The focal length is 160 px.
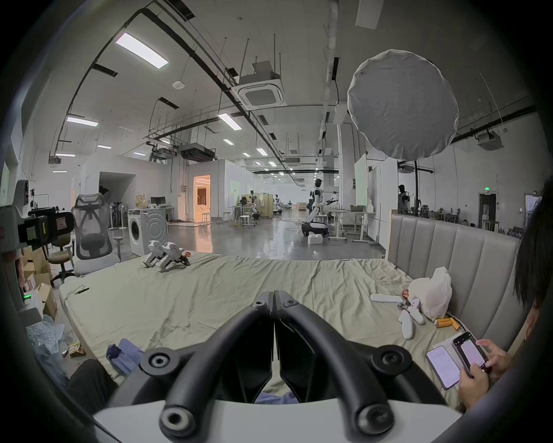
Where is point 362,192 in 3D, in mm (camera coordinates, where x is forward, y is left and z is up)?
(3776, -2190, 747)

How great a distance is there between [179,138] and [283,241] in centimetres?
721.3

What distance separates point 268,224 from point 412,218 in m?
5.942

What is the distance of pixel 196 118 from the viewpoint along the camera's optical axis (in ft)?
19.749

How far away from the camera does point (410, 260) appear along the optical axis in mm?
735

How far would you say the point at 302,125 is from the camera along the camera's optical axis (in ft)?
23.503

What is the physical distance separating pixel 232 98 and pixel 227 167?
4.252 metres

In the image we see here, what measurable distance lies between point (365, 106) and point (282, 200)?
690.3 cm

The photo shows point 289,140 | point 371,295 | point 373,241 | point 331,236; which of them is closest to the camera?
point 371,295

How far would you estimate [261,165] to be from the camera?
26.389 ft

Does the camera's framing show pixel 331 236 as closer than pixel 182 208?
Yes

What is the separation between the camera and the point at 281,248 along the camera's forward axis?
3.395 metres

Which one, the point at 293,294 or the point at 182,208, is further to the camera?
the point at 182,208

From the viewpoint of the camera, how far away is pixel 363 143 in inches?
210.84

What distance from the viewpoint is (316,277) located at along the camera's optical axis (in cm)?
88.3

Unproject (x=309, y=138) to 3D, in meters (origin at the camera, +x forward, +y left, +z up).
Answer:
(7.650, -1.678, 4.303)

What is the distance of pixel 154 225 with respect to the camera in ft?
7.795

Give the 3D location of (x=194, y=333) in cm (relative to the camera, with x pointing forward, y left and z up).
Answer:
(41.6, 27.1, -37.0)

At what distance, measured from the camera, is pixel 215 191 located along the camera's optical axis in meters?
7.361

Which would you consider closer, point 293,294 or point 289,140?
point 293,294

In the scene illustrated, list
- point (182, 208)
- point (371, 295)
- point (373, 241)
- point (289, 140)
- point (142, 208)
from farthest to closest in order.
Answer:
point (289, 140)
point (182, 208)
point (373, 241)
point (142, 208)
point (371, 295)

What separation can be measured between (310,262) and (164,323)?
96.6cm

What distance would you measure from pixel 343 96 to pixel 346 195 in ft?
12.894
